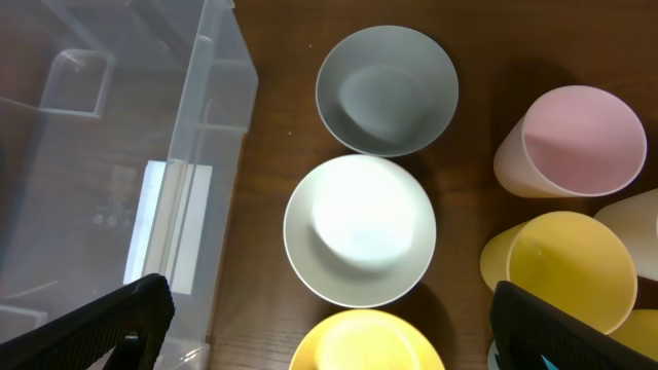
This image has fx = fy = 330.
The white bowl at (359, 231) is roughly 11.9 cm across.
The estimated depth of the pink cup from the camera is 27.0 cm.
The range from the camera to the yellow bowl at (366, 344) is 28.6 cm.
Along the camera's viewing axis, the white bowl at (359, 231) is 30.3 cm out.
